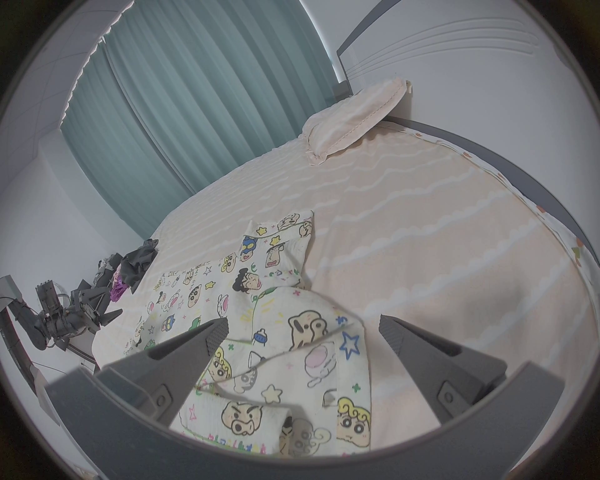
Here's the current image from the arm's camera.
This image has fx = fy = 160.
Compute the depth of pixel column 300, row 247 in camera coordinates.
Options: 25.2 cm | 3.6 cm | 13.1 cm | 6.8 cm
25.2 cm
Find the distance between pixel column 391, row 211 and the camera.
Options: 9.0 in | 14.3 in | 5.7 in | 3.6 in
9.0 in
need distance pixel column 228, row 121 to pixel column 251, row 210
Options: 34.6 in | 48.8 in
48.8 in
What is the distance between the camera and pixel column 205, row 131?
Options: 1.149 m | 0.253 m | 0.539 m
1.149 m
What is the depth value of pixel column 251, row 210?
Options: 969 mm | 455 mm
455 mm
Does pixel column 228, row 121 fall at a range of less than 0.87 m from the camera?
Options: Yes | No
No
